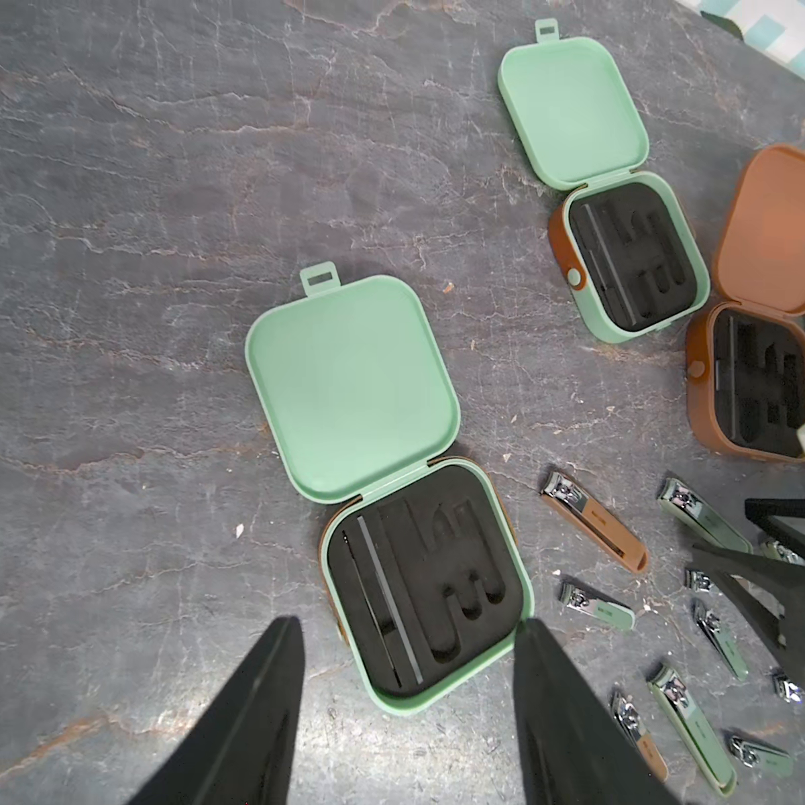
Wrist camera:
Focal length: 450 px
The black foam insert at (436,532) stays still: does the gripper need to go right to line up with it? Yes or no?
yes
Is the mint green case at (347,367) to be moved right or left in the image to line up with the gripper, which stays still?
right
